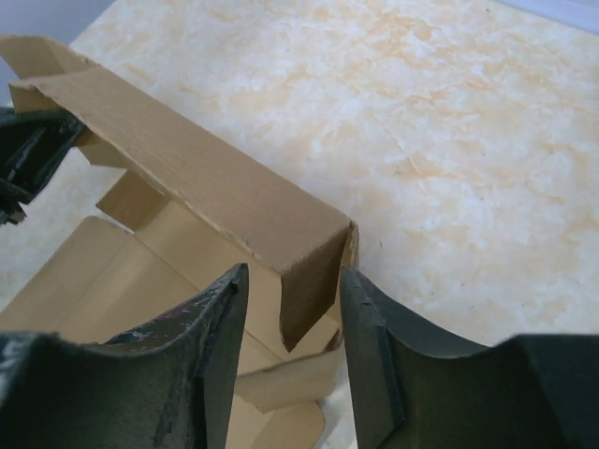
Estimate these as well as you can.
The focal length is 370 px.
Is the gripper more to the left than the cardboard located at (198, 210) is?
no
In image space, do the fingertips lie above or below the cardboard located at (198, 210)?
below
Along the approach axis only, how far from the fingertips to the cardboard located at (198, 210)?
about 39 millimeters
